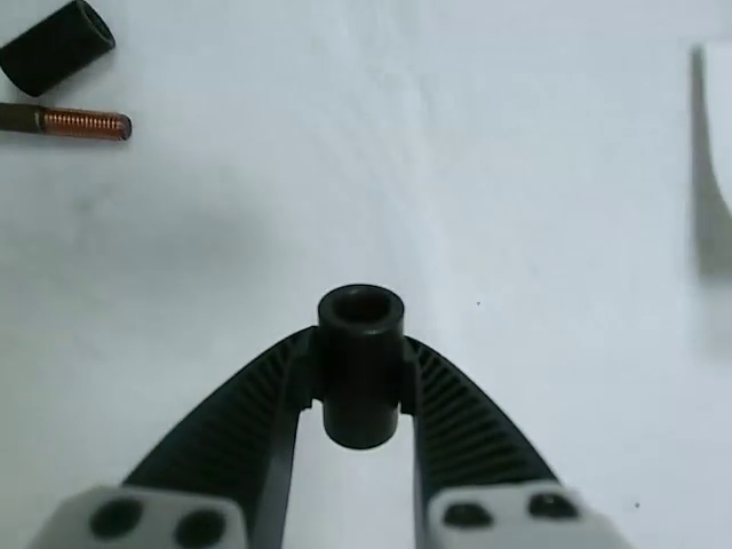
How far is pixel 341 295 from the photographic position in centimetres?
13.0

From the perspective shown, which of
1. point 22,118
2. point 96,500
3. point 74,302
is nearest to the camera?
point 96,500

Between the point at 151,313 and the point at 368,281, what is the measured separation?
8.5cm

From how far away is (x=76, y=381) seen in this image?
205 mm

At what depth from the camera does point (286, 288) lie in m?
0.20

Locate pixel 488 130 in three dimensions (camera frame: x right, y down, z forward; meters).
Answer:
(0.041, -0.053, 0.190)

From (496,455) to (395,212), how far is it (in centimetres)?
11.9

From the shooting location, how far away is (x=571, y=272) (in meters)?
0.20

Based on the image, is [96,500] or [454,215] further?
[454,215]

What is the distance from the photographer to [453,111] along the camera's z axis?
189 millimetres

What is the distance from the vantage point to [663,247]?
19.7 cm

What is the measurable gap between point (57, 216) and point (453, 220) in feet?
0.49

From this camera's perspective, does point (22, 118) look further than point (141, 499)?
Yes

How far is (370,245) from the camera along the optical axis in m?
0.20

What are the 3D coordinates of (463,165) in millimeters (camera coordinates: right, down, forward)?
(32, -41, 192)

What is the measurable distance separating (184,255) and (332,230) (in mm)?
57

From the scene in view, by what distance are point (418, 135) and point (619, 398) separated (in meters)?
0.13

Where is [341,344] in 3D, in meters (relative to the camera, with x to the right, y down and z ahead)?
(-0.008, 0.016, 0.118)

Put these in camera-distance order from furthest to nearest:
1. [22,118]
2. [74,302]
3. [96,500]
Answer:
[74,302] → [22,118] → [96,500]

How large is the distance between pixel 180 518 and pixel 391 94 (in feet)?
0.51

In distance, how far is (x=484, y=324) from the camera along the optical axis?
0.662 ft

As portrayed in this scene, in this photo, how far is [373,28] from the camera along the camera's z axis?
184mm
